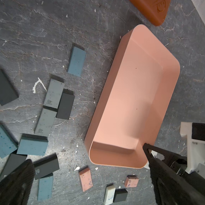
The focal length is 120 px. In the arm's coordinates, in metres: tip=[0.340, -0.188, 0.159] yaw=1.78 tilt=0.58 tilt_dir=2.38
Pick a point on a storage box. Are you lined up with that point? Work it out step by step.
Storage box: pixel (134, 100)
Spot straight below the gripper: (56, 119)
Gap right in the image: about 0.192 m
Gap up in the image: about 0.015 m
Image right, in the arm's axes = (cos(yaw), sin(yaw)) = (cos(1.78), sin(1.78)) = (-0.208, 0.978)
Image up, in the arm's axes = (-sin(yaw), cos(yaw)) = (-0.978, -0.208)
Move = gap right * image right + gap up * image up = 0.192 * (-0.208, 0.978) + 0.015 * (-0.978, -0.208) = (-0.055, 0.185) m
Goal = tip + move = (0.340, -0.188) + (-0.055, 0.185) = (0.285, -0.003) m
Length of the move = sqrt((-0.055)^2 + 0.185^2) = 0.193 m
Lined up (within 0.02 m)? 0.193 >= 0.02, so no
